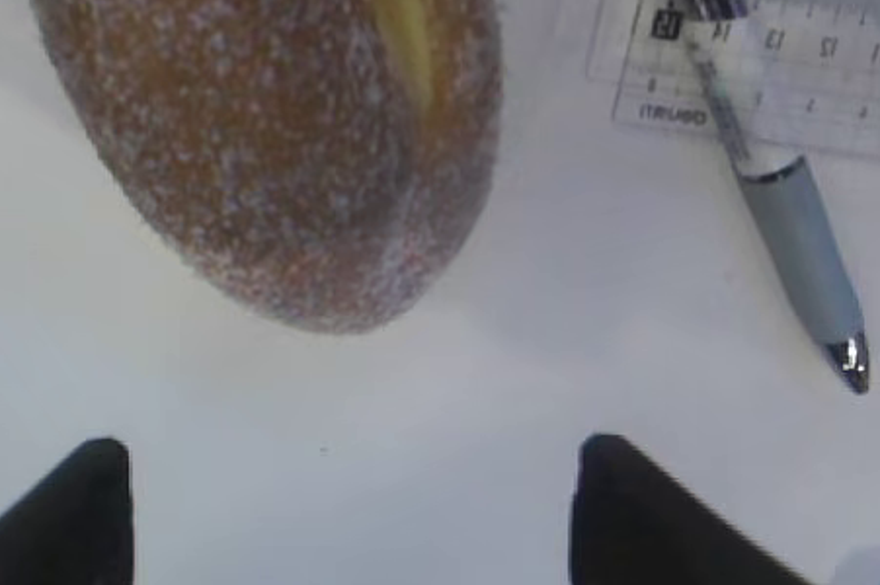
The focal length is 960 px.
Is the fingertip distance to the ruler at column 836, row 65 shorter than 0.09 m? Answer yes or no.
no
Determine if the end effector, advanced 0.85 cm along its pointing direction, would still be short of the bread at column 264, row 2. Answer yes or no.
yes
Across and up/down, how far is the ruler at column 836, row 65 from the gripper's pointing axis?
89 mm right, 41 mm up
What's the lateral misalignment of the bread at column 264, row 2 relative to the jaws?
11 mm left
